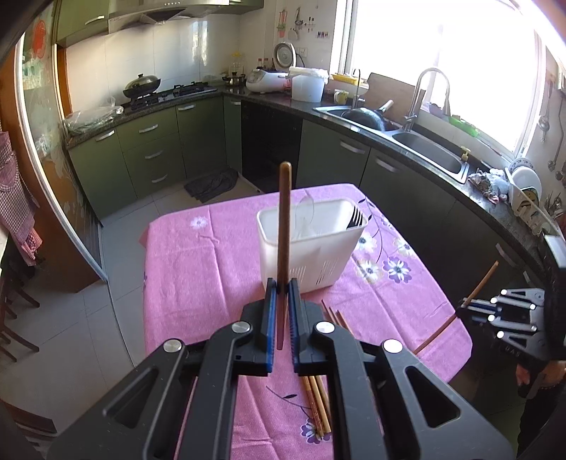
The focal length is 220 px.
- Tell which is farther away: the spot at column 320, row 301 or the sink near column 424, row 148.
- Probably the sink near column 424, row 148.
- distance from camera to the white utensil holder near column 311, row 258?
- The depth is 28.9 cm.
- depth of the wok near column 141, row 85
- I'd say 106.8 cm.
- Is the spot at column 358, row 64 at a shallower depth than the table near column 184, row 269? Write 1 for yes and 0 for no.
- 0
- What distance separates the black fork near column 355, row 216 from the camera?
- I'd estimate 29.8 cm.
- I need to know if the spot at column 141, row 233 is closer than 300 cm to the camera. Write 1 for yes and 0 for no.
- 1
